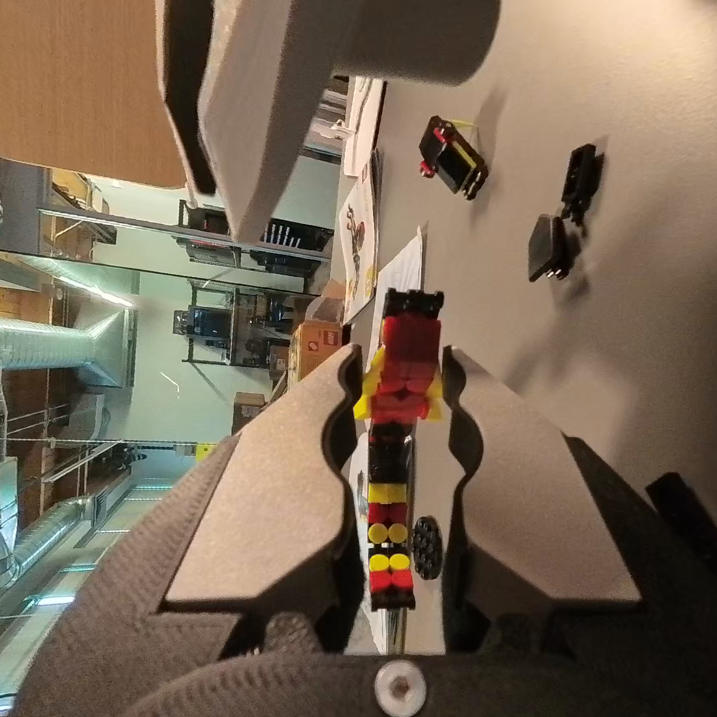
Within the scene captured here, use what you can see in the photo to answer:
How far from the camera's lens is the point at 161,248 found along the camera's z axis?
5.093 meters

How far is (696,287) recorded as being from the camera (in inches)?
3.74

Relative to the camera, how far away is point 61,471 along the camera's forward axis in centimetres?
521.1

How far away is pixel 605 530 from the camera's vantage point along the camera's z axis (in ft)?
0.221

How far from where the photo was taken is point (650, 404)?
10.2 cm

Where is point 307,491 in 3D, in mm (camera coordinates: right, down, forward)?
(-9, 25, 81)

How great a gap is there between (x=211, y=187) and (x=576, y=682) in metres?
0.133

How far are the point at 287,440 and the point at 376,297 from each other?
291 millimetres

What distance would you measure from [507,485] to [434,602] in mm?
160

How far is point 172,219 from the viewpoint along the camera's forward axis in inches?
192.07

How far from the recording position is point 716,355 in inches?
3.46

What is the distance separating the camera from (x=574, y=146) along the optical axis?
14.6cm

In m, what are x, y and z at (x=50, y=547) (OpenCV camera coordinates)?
(-3.204, 2.040, 4.798)

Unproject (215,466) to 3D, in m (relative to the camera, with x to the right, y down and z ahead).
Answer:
(-0.028, 0.022, 0.089)

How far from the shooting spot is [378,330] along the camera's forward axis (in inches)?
13.82

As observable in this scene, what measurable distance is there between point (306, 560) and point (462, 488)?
3.1 centimetres
